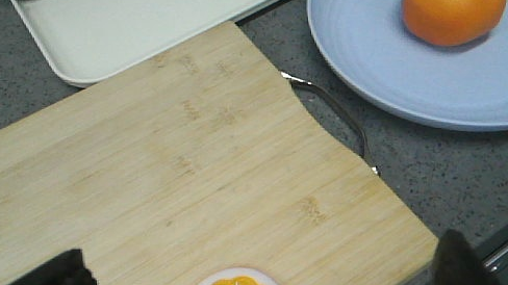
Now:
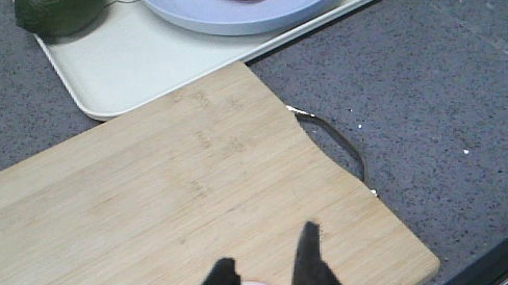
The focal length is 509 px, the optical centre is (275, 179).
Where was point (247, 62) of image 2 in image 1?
[238, 22]
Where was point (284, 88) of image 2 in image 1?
[279, 52]
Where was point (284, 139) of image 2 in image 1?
[278, 110]
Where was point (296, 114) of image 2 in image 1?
[291, 82]
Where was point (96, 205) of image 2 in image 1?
[75, 182]
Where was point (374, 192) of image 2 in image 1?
[374, 170]
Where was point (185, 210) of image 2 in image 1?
[172, 189]
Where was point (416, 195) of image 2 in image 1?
[420, 171]
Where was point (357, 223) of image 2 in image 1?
[356, 203]
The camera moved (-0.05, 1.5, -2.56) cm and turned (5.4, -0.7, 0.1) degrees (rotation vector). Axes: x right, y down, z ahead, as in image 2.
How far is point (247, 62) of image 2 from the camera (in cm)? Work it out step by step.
Same point in image 1: (238, 22)
Lens distortion: small
With the camera's turn undone = (238, 22) rotated by (-5.4, 0.7, -0.1) degrees = (245, 73)
Shift in y = 73 - 62 = 11 px
Pixels from centre = 73 - 179 = -106 px
Depth = (focal length × move down - pixels from centre × move ahead) / shift = (509 × 1.5 - (-106) × (-2.56)) / 11 = (763.5 - 271.36) / 11 = 492.14 / 11 = 44.7 cm
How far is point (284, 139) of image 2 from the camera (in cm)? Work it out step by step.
Same point in image 1: (278, 110)
Lens distortion: small
With the camera's turn undone = (278, 110) rotated by (-5.4, 0.7, -0.1) degrees = (284, 158)
Shift in y = 158 - 139 = 19 px
Pixels from centre = 158 - 179 = -21 px
Depth = (focal length × move down - pixels from centre × move ahead) / shift = (509 × 1.5 - (-21) × (-2.56)) / 19 = (763.5 - 53.76) / 19 = 709.74 / 19 = 37.4 cm
